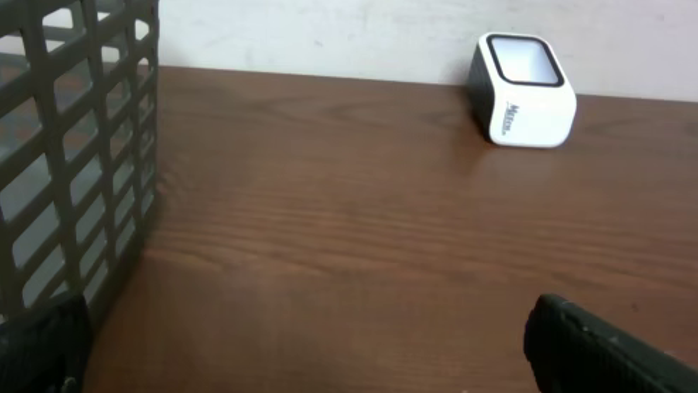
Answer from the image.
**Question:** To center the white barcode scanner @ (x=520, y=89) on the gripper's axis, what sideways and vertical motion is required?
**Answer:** It's 22.1 centimetres to the right and 7.3 centimetres down.

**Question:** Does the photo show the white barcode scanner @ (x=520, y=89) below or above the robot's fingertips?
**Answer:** The white barcode scanner @ (x=520, y=89) appears above the robot's fingertips in the photo.

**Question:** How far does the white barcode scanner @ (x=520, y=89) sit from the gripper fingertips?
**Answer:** Distance is 44.7 centimetres.

